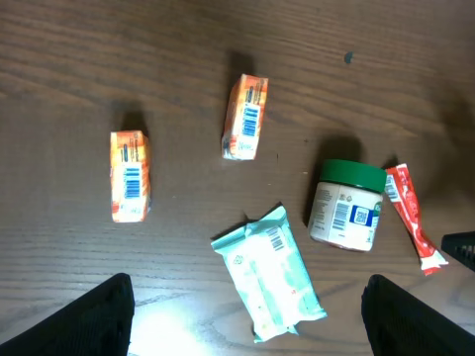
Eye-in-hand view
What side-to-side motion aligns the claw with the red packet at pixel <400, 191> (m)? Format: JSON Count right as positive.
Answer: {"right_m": 0.187}
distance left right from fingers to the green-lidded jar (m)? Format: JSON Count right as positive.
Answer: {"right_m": 0.103}
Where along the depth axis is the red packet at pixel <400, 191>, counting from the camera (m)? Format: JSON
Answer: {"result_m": 0.387}
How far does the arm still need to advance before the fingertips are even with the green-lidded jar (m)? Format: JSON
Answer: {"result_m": 0.205}
